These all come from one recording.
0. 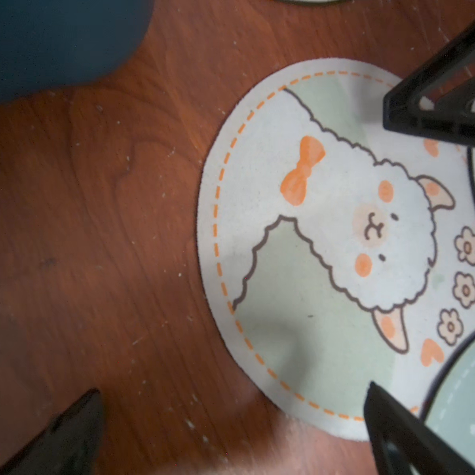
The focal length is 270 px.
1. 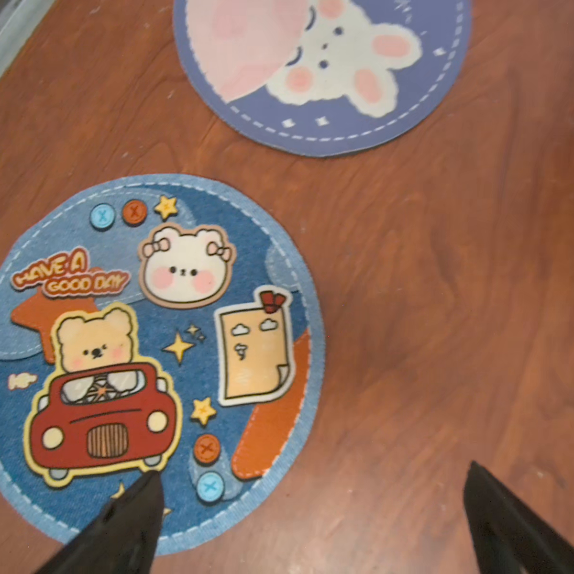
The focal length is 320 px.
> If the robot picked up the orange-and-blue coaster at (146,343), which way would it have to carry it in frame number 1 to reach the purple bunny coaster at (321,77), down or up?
up
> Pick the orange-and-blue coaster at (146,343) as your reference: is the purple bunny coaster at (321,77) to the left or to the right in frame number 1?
right
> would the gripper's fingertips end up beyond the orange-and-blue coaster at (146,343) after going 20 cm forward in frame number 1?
yes
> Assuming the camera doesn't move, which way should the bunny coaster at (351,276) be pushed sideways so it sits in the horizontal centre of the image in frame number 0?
left
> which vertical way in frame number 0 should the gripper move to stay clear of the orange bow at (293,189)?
down
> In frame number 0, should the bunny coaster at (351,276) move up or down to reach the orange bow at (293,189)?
up
